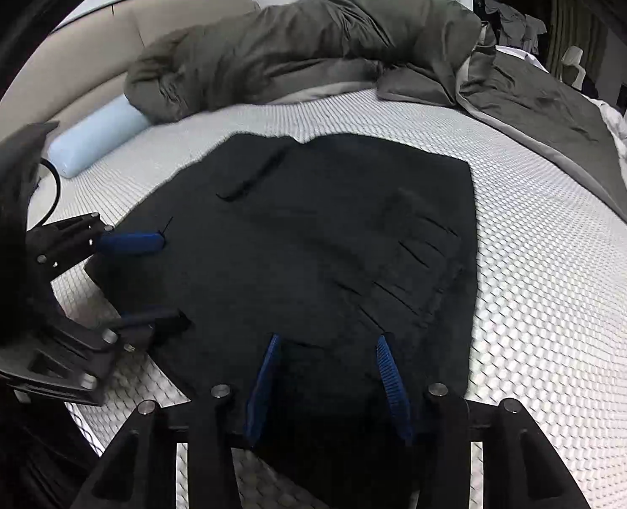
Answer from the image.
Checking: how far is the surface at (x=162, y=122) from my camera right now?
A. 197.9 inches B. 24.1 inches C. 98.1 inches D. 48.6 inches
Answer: B
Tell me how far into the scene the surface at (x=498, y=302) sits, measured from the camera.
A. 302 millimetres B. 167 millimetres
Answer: B
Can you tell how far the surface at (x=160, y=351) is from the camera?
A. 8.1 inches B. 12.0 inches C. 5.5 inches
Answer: C
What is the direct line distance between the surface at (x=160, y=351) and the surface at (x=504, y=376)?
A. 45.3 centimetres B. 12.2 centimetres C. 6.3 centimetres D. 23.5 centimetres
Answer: D
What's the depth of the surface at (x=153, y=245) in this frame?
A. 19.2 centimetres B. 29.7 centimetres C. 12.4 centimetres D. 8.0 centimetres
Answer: A
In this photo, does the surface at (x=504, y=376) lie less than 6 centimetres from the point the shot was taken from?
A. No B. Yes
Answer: A
